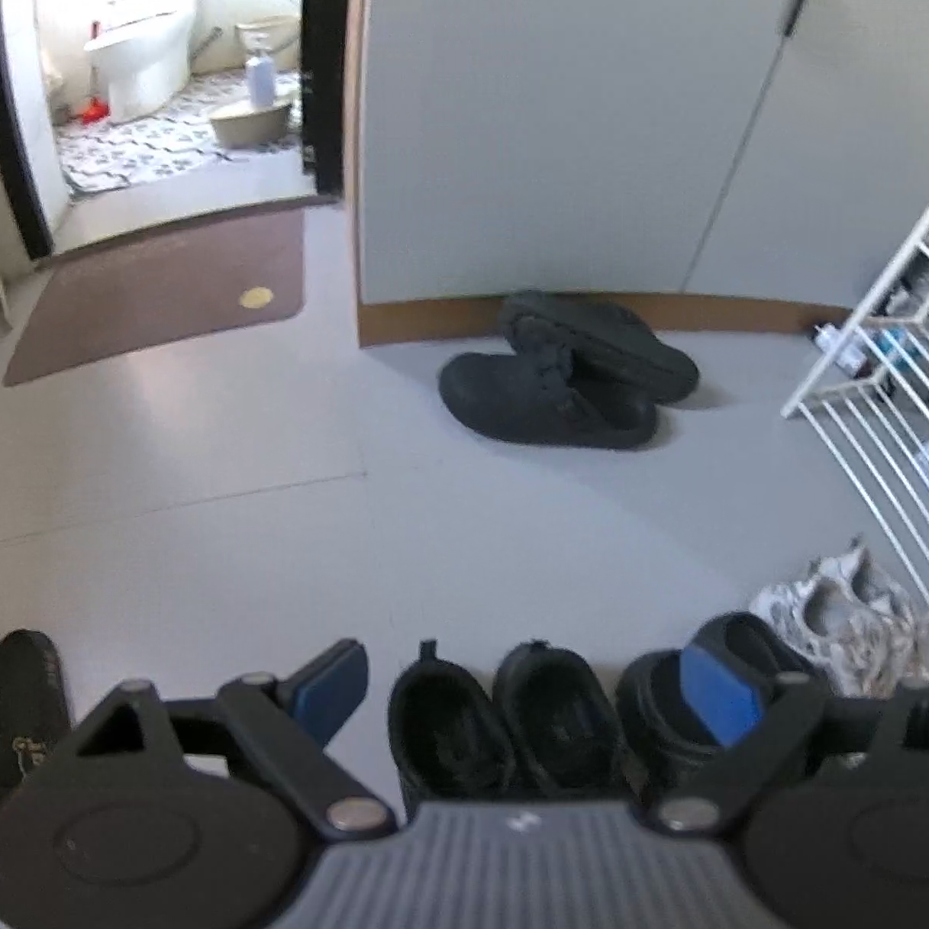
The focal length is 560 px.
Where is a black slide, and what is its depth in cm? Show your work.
Pixel: (611, 339)
Opposite edges: (502, 305), (699, 375)
Span in the image = √((699 - 502)² + (375 - 305)²) = 209 px
Real span ≈ 28.8 cm
Distance = focal length · real span / span in the image = 560 · 28.8 / 209 = 77.2 cm
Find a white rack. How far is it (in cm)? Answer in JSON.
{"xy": [878, 439], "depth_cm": 86.8}
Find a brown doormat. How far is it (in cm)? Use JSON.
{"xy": [229, 273], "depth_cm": 82.8}
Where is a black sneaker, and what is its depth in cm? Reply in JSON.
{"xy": [449, 742], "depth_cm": 47.7}
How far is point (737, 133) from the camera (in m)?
0.578
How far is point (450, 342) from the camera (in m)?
0.805
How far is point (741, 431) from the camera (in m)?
0.810
